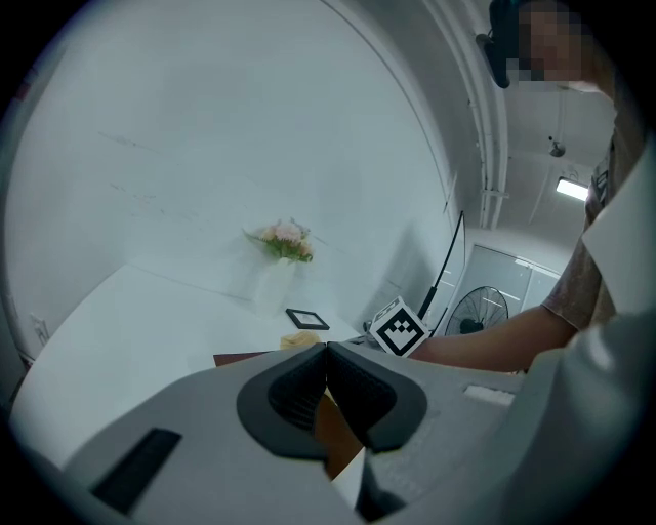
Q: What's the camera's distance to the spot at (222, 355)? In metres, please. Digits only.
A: 0.198
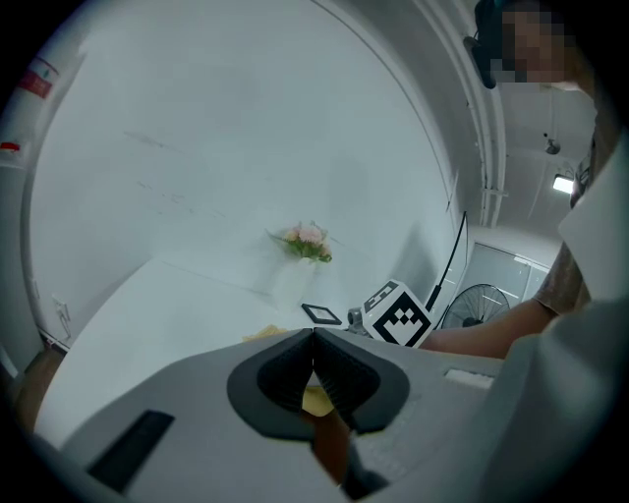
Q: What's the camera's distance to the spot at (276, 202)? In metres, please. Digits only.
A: 0.466
